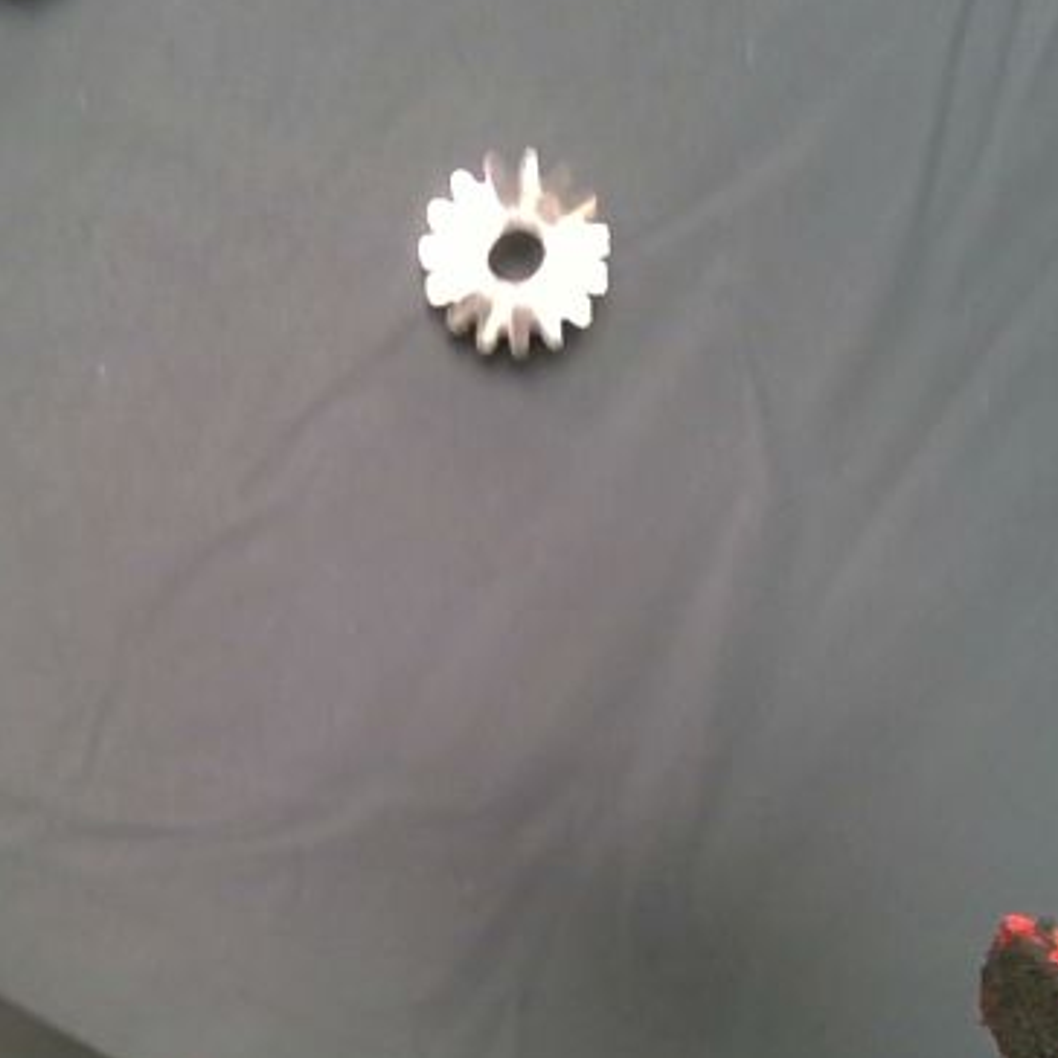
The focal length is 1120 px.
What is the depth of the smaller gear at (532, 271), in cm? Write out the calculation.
True span ≈ 5.3 cm
Edge pixels: (442, 198), (591, 318)
Span in the image = √((591 - 442)² + (318 - 198)²) = 191 px
Depth = focal length · true span / span in the image = 1120 · 5.3 / 191 = 31.1 cm
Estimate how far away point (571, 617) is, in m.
0.351
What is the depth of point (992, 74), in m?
0.318
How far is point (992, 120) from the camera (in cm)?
32.0
